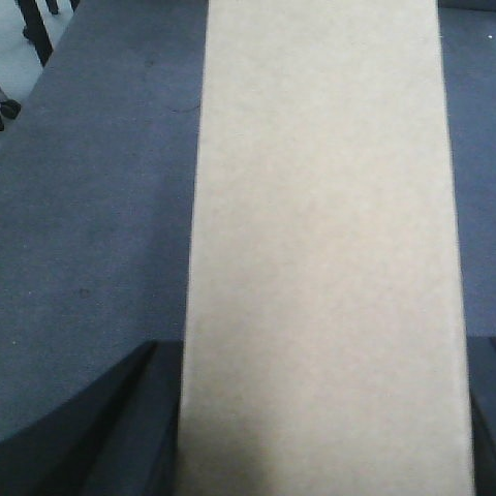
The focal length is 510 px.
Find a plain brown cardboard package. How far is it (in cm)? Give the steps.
Position in the image: (324, 207)
Opposite edges: (191, 248), (458, 248)
Span in the image = 458 - 191 = 267 px
True span: about 4.6 cm
Depth = focal length * true span / span in the image = 510 * 4.6 / 267 = 8.8 cm
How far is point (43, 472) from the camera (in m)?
0.062
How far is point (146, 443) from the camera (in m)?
0.076
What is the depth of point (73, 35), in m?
0.663
